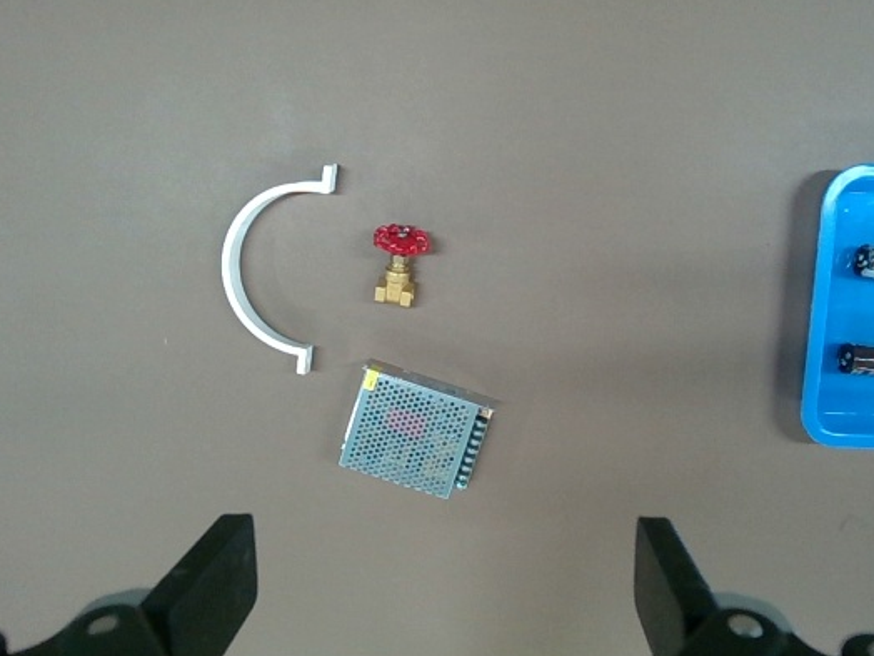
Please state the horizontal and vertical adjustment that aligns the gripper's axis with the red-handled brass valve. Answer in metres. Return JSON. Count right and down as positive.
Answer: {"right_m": -0.064, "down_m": -0.085}
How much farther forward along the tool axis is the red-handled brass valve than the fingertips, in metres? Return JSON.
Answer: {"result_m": 0.432}
